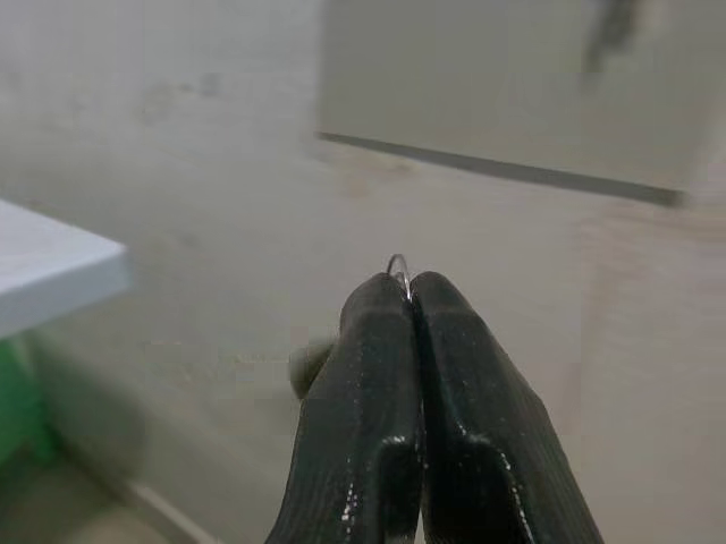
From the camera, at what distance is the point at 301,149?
1.462ft

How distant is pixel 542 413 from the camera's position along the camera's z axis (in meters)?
0.065

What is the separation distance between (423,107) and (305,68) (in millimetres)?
124

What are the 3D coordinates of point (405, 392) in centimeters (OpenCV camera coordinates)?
(0.6, 1.6, 6.1)

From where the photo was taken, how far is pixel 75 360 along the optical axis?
883 millimetres

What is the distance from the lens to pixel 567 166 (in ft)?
1.048

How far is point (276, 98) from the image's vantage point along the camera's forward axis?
1.455 feet

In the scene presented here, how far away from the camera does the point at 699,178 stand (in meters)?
0.282

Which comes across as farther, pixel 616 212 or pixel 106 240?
pixel 106 240

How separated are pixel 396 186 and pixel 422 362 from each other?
0.342 metres

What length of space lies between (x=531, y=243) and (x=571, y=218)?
0.112ft

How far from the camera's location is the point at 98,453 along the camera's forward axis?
96.3 cm

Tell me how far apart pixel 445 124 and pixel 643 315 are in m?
0.201

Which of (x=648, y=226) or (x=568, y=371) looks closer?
(x=648, y=226)

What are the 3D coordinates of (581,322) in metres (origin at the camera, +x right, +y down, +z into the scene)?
(0.166, 0.040, 0.348)

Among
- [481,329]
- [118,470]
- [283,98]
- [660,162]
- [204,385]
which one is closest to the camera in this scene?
[481,329]

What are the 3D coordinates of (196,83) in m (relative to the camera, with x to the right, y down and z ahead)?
(-0.179, -0.202, 0.498)

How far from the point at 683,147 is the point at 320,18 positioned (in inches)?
11.53

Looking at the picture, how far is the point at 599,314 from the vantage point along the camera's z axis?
339 millimetres

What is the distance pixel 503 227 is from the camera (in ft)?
1.178

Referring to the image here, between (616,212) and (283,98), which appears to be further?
(283,98)

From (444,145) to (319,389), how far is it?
12.94 inches

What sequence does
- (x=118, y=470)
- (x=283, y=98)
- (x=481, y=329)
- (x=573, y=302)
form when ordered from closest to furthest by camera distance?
(x=481, y=329)
(x=573, y=302)
(x=283, y=98)
(x=118, y=470)
